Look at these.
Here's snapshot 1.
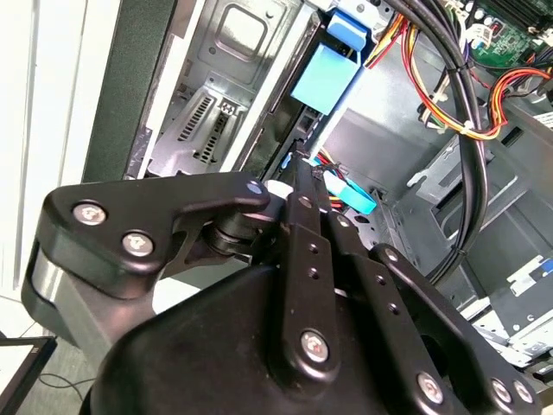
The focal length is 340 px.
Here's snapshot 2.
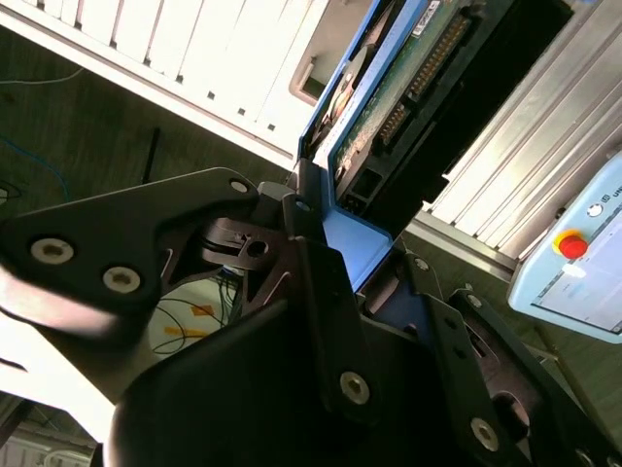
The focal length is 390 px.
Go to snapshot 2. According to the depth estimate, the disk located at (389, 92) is 0.129 m from the camera.
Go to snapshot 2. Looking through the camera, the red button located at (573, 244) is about 0.472 m away.
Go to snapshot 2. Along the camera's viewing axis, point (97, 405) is 0.064 m out.
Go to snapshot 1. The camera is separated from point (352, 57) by 0.155 m.
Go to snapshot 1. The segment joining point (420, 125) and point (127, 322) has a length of 0.323 m.
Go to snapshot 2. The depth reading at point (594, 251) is 0.497 m.
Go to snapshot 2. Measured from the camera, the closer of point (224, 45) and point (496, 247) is point (224, 45).
